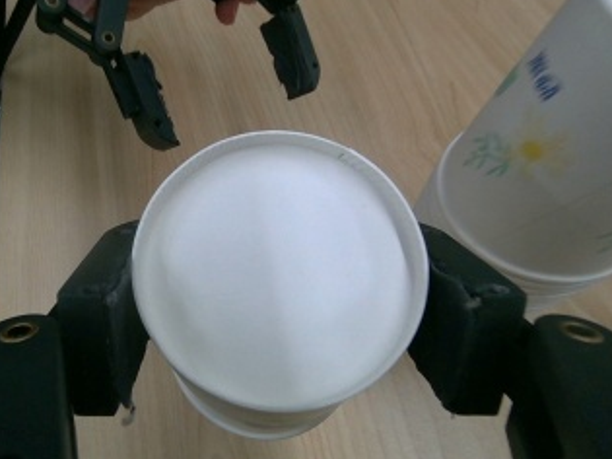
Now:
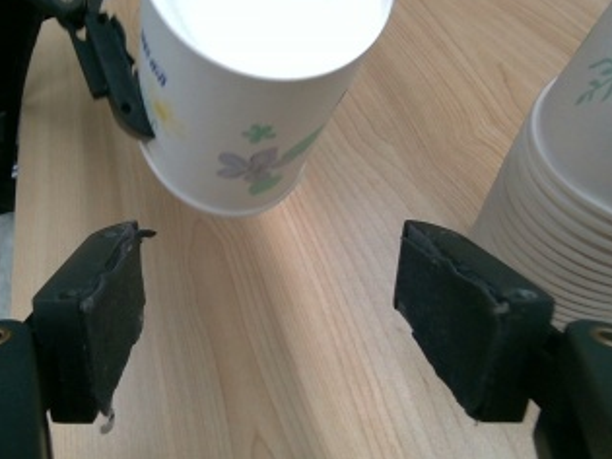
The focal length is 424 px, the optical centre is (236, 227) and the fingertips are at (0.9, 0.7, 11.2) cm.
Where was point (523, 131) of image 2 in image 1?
[434, 171]
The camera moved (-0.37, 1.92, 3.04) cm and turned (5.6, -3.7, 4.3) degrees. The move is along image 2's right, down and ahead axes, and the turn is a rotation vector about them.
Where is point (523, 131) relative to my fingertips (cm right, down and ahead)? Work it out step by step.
Same point in image 1: (434, 171)
Lens distortion: small
With the camera's turn undone = (434, 171) rotated by (-5.6, 3.7, -4.3) degrees = (463, 196)
Shift in y = 196 - 131 = 65 px
Pixels from centre = 196 - 227 = -31 px
Depth = (focal length × move down - pixels from centre × move ahead) / shift = (424 × 1.92 - (-31) × 3.04) / 65 = (814.08 - (-94.24)) / 65 = 908.32 / 65 = 14.0 cm
Right of the camera = (x - centre x) × depth / focal length = (523 - 236) × 14.0 / 424 = 9.5 cm
Down from the camera = (y - centre y) × depth / focal length = (131 - 227) × 14.0 / 424 = -3.2 cm
From the fingertips = (right, down, depth) - fingertips = (9.5, -3.2, 14.0) - (0.9, 0.7, 11.2) = (8.6, -3.9, 2.8) cm
Is that point where the fingertips would close? no
